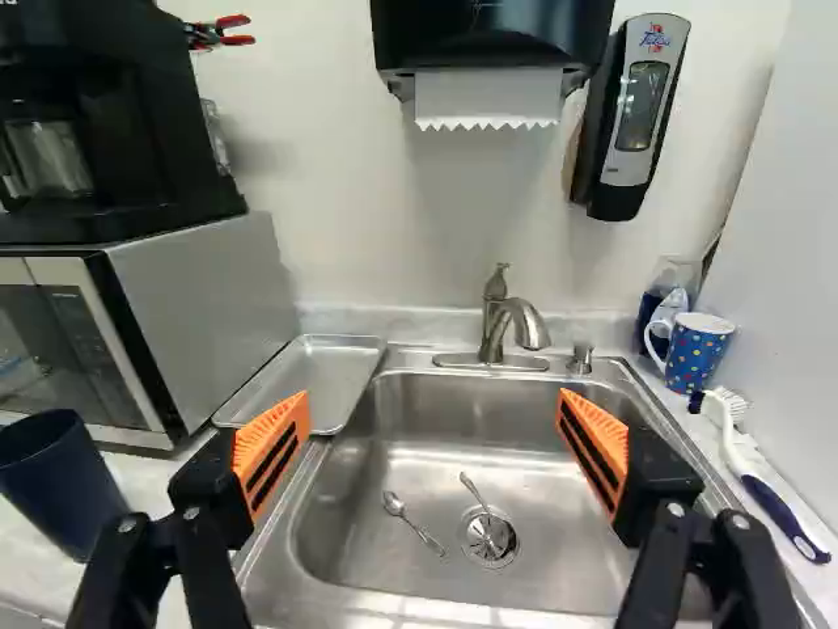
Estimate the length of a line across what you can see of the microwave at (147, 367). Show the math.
Actual span ~ 29.0 cm
Edge pixels: (130, 242), (159, 447)
Span in the image = sqrt((159 - 130)**2 + (447 - 242)**2) = 207 px
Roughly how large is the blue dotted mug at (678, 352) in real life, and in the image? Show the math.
Actual span ~ 14.0 cm
Edge pixels: (665, 381), (698, 314)
Span in the image = sqrt((698 - 665)**2 + (381 - 314)**2) = 75 px
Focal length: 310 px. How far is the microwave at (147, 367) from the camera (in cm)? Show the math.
Distance from the camera = focal length * actual span / span in the image = 310 * 29.0 / 207 = 43.4 cm
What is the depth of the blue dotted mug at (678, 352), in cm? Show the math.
Distance from the camera = focal length * actual span / span in the image = 310 * 14.0 / 75 = 57.9 cm
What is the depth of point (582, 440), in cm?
15.1
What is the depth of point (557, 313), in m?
0.74
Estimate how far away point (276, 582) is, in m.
0.33
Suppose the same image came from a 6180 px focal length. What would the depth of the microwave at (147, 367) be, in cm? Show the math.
Distance from the camera = focal length * actual span / span in the image = 6180 * 29.0 / 207 = 865.8 cm
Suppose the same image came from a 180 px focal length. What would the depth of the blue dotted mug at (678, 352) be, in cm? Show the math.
Distance from the camera = focal length * actual span / span in the image = 180 * 14.0 / 75 = 33.6 cm
